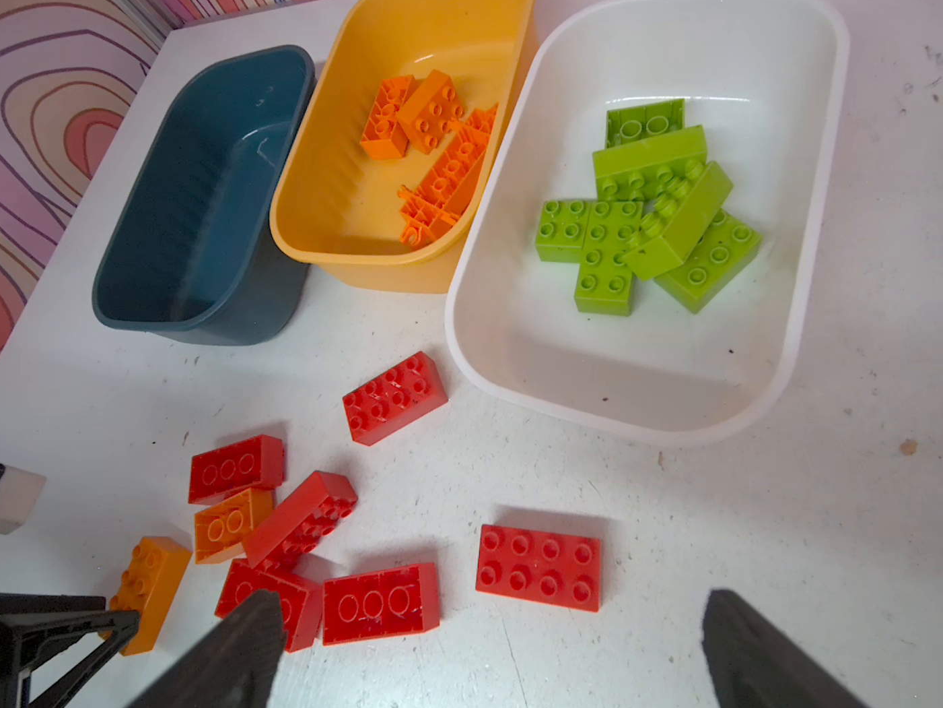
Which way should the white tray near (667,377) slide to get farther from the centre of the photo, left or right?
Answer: right
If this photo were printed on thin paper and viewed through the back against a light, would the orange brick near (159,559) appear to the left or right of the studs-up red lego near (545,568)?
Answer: right
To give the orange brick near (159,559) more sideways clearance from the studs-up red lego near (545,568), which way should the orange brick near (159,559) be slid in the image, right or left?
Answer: left
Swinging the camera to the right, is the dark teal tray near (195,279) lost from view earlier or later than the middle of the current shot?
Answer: earlier
